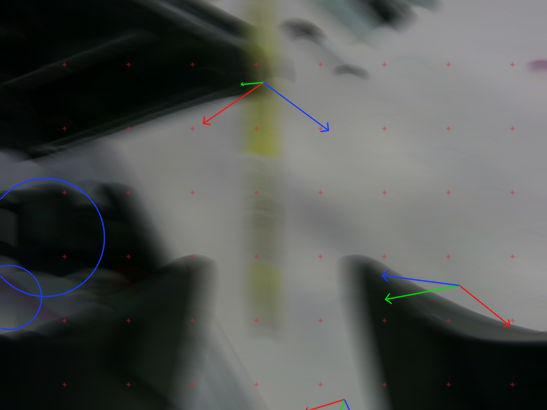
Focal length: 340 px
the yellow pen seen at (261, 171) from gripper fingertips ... 1.9 in
